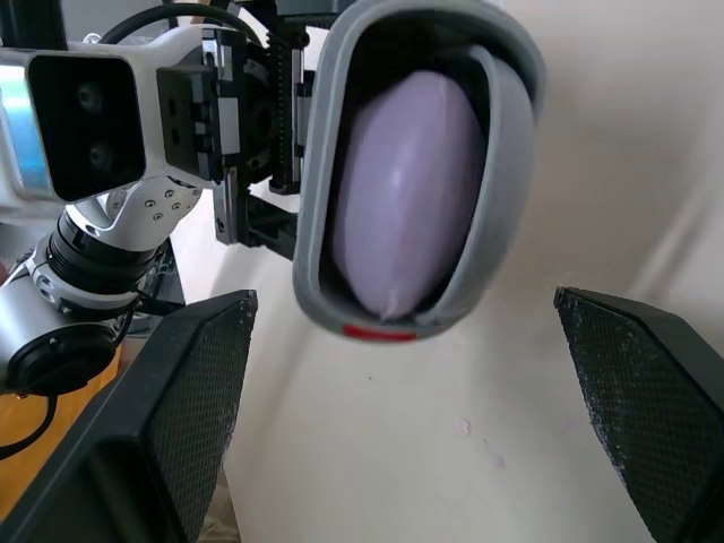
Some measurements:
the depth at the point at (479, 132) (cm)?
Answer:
7.3 cm
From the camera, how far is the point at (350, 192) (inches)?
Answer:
3.1 in
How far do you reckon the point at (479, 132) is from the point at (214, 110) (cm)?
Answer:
10.1 cm
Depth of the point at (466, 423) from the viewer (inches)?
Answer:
5.4 in
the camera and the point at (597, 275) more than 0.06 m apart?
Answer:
Yes
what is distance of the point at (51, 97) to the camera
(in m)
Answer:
0.120 m
